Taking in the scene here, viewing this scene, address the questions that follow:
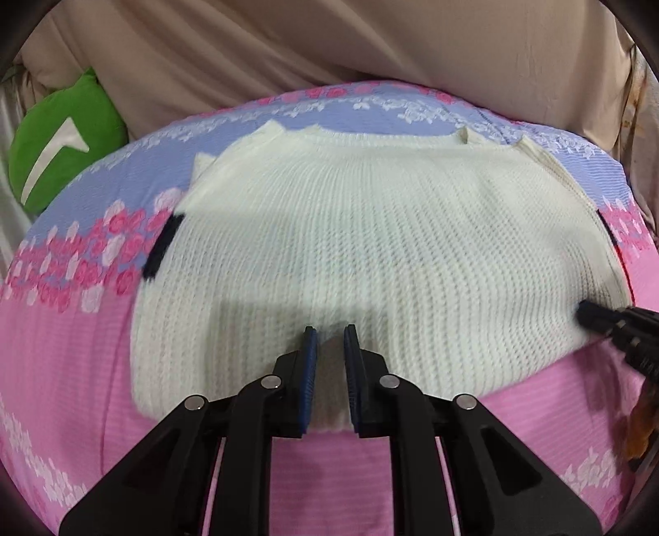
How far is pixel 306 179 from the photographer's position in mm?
170

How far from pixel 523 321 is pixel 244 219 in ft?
0.562

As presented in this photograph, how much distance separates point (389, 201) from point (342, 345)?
9.2 cm

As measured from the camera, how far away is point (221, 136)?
0.239 meters

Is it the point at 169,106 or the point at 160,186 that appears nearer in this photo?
the point at 160,186

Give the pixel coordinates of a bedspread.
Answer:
[82,337]

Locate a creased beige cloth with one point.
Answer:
(330, 49)

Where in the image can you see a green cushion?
[62, 140]

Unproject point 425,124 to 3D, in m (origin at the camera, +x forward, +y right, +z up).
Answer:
(0.257, 0.118, 0.180)

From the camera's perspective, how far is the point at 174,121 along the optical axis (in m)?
0.336

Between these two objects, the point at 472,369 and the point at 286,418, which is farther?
the point at 472,369

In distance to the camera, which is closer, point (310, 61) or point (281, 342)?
point (281, 342)

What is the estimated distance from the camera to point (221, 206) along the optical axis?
0.487 feet

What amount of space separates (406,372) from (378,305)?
3.3cm

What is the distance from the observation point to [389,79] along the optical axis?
31.6 centimetres

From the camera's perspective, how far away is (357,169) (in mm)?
173

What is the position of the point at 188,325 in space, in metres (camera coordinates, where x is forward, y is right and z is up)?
(0.108, -0.069, -0.026)

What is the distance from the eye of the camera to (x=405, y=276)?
118mm

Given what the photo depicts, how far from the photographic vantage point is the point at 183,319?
0.109 metres

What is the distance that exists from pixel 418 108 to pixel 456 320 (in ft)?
0.967
